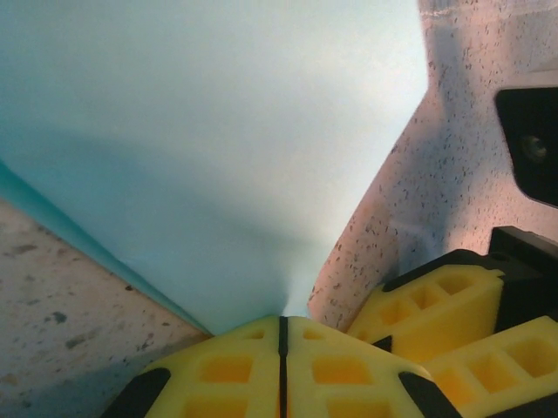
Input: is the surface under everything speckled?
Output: Yes, it's speckled.
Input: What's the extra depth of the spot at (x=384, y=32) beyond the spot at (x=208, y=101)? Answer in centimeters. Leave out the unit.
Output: 3.9
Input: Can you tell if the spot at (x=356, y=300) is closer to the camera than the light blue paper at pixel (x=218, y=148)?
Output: no
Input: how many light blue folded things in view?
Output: Just one.
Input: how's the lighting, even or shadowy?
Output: It's uneven, with a bright patch and soft shadows across the scene.
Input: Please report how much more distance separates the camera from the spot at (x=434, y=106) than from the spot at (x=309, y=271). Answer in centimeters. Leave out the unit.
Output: 3.8
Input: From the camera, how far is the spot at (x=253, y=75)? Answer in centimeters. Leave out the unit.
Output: 7.5
